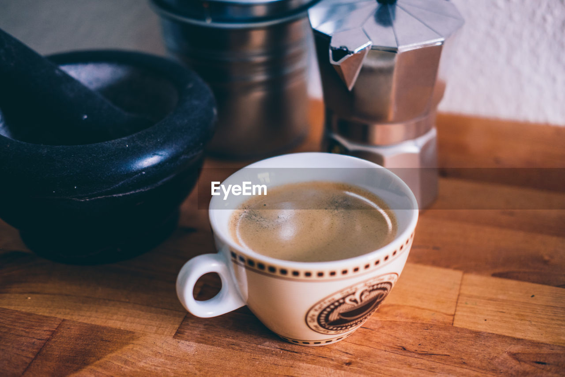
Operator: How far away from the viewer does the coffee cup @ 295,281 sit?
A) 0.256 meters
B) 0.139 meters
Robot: A) 0.256 meters
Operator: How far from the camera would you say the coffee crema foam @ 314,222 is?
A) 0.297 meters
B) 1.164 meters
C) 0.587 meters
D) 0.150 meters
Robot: A) 0.297 meters
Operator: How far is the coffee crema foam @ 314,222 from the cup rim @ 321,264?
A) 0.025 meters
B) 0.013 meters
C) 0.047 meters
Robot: C) 0.047 meters
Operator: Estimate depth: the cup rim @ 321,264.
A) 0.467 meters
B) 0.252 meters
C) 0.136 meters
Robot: B) 0.252 meters
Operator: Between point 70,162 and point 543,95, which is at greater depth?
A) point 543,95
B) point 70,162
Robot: A) point 543,95
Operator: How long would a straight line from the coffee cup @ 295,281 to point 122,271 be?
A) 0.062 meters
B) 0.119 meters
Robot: B) 0.119 meters
